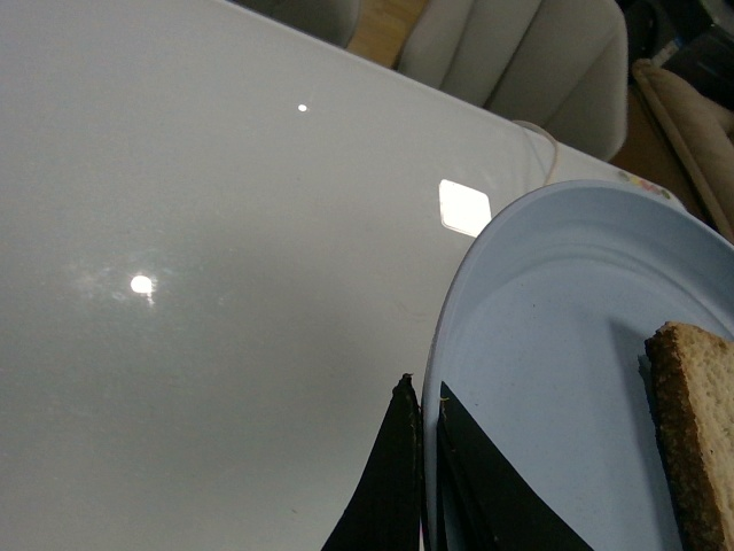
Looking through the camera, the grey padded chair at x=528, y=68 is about 83.1 cm away.
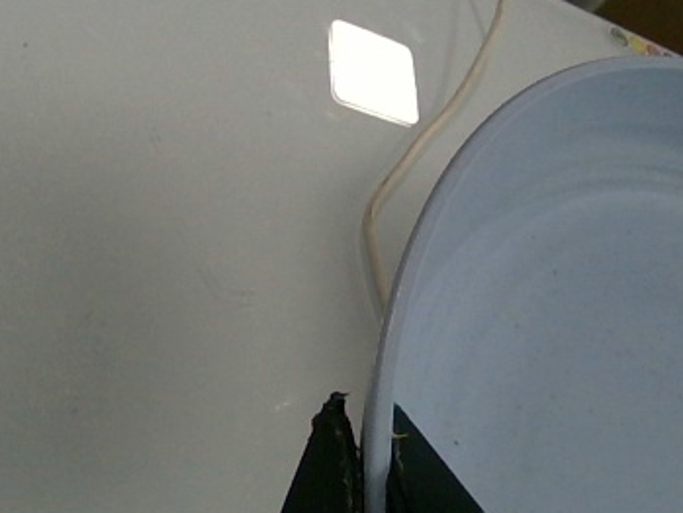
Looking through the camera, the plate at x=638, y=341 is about 15.3 cm away.
